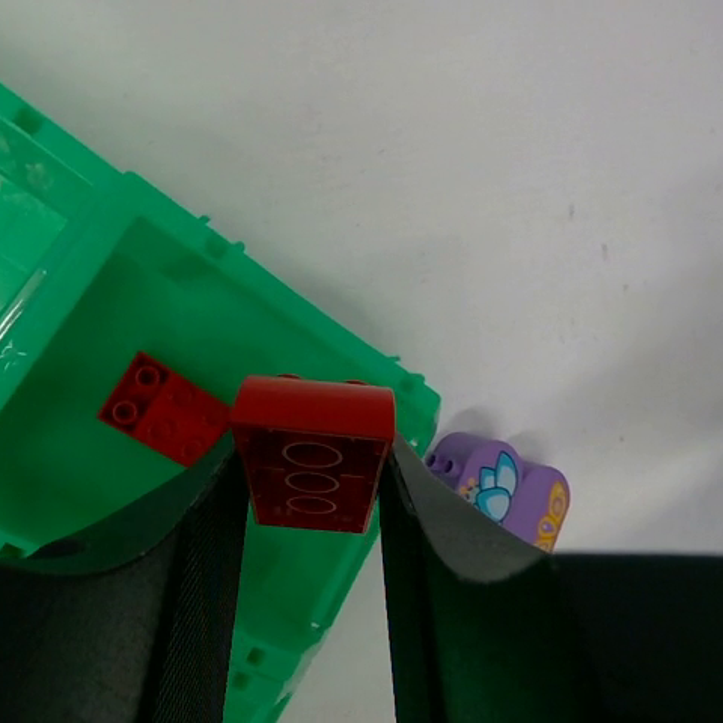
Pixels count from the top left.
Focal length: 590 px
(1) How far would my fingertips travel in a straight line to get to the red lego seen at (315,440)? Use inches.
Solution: 1.3 inches.
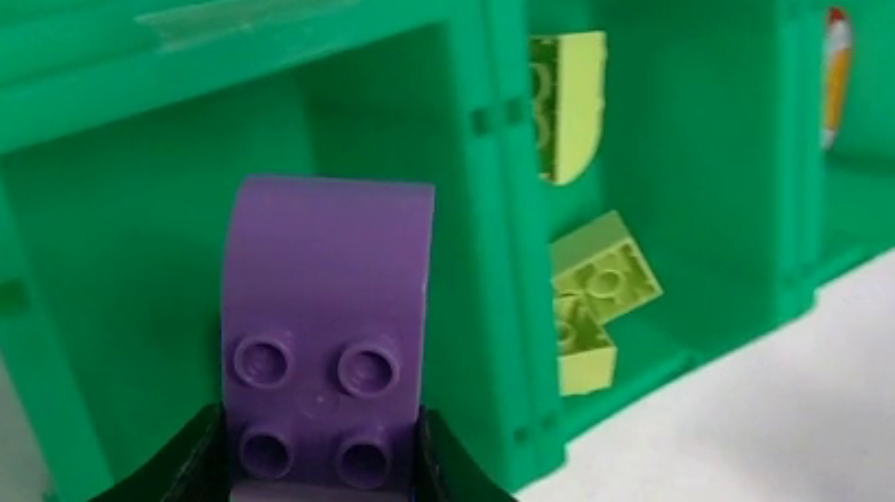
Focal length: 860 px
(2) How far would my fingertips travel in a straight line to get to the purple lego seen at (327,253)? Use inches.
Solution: 1.3 inches.
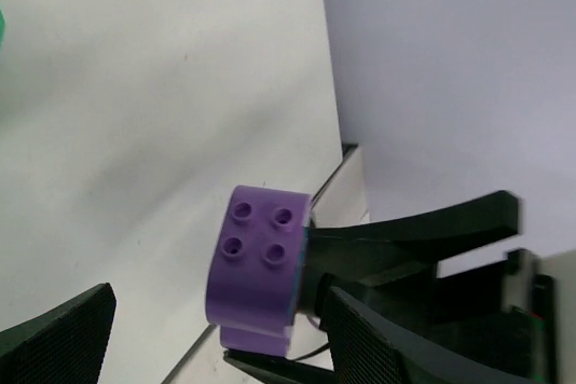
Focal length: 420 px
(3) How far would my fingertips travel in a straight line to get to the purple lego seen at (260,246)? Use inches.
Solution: 1.0 inches.
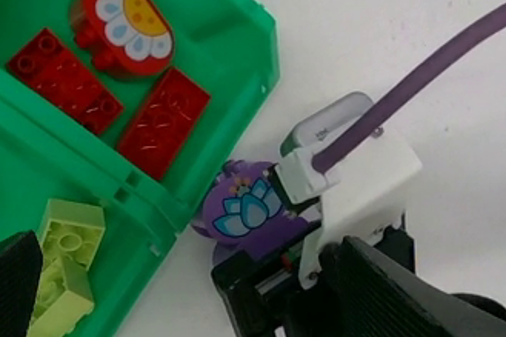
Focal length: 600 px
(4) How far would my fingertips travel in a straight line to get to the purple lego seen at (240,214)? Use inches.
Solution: 8.7 inches.
